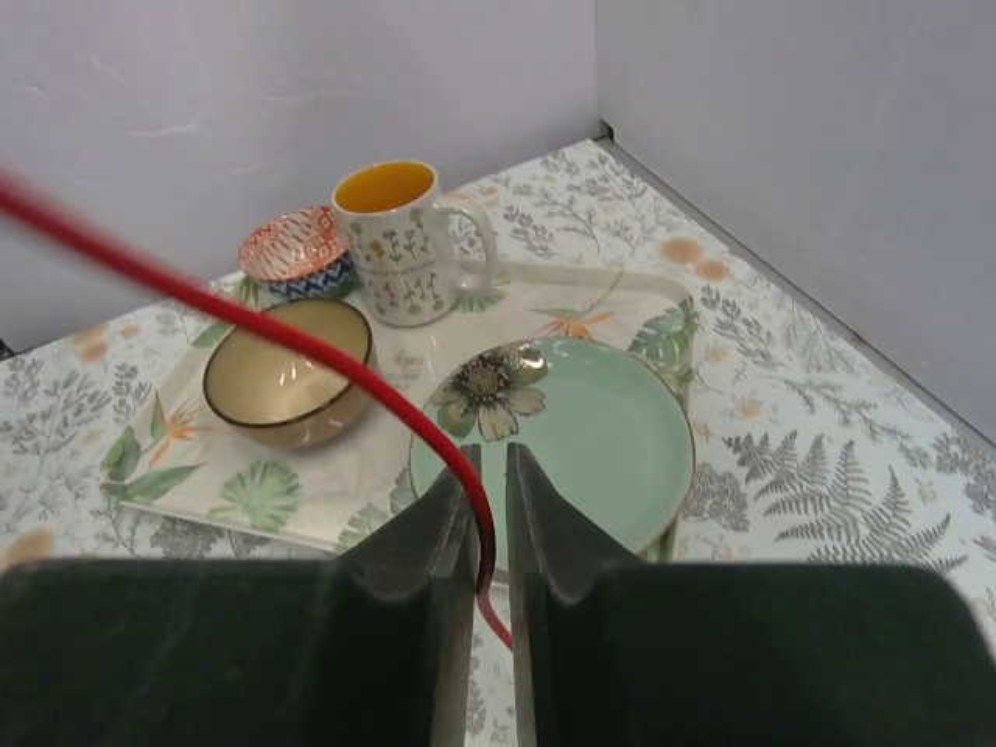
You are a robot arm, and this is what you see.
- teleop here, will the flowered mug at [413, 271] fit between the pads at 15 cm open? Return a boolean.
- True
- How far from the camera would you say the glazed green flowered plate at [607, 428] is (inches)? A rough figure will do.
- Close to 18 in.
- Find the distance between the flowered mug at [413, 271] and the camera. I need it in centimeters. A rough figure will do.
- I'd say 51 cm.
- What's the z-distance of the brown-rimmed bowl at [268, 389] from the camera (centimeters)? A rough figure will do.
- It's about 49 cm away.
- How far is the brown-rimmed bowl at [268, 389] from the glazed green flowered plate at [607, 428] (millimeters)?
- Roughly 270 mm in a straight line.
